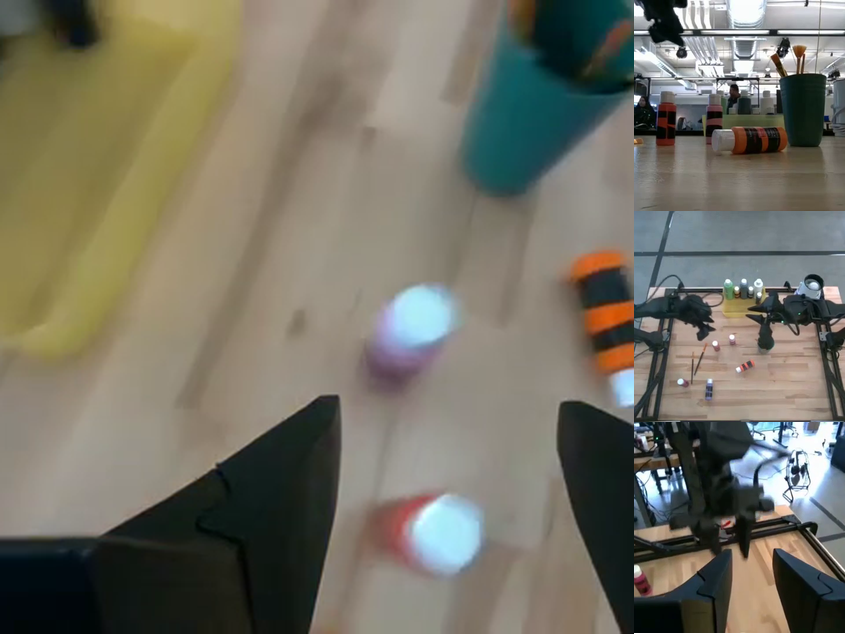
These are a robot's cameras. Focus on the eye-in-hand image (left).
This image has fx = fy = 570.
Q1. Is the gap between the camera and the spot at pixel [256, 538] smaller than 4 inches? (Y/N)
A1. Y

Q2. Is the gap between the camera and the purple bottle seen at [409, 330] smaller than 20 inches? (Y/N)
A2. Y

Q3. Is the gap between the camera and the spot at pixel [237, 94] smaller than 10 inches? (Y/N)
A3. N

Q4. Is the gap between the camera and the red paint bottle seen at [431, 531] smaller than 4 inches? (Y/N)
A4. N

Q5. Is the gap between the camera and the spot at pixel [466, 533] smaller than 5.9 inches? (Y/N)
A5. N

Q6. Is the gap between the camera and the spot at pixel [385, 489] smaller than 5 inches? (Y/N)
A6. N

